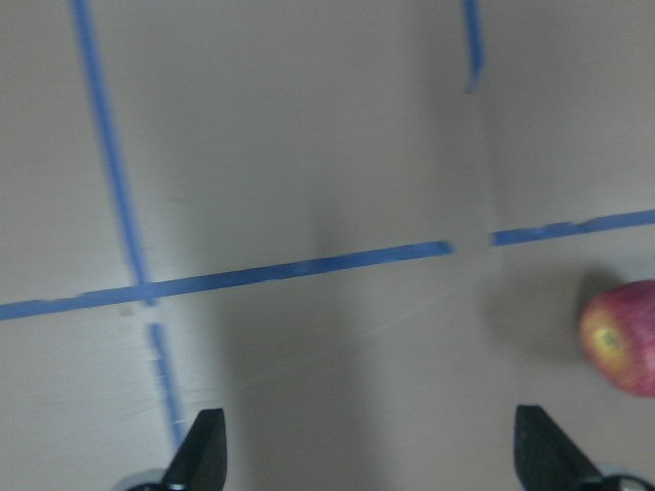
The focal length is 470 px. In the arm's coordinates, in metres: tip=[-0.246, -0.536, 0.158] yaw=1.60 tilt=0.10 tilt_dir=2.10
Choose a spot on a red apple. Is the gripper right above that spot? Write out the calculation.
Red apple: at (617, 321)
Where the gripper would land: (329, 316)
Error right in the picture ≈ 0.175 m
Error up in the picture ≈ -0.001 m
Picture right, in the arm's axes = (cos(yaw), sin(yaw)) = (cos(1.60), sin(1.60)) = (-0.029, 1.000)
Picture up, in the arm's axes = (-sin(yaw), cos(yaw)) = (-1.000, -0.029)
Move = error right × picture right + error up × picture up = 0.175 × (-0.029, 1.000) + (-0.001) × (-1.000, -0.029) = (-0.004, 0.175) m
New position = tip + move = (-0.246, -0.536) + (-0.004, 0.175) = (-0.250, -0.361) m
Distance to move = √((-0.004)² + 0.175²) = 0.175 m
Lined up (within 0.02 m)? 0.175 ≥ 0.02, so no
